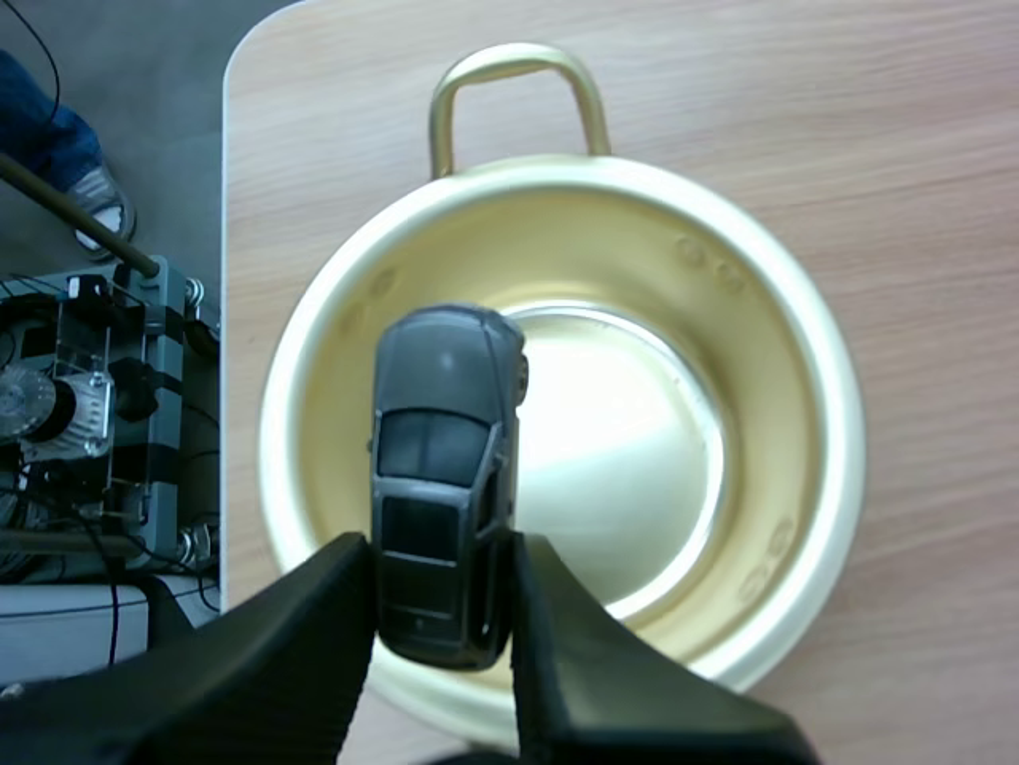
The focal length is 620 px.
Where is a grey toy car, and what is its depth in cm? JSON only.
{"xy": [441, 447], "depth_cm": 10.2}
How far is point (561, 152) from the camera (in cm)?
27.5
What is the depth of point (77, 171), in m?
1.193
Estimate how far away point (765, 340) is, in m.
0.184
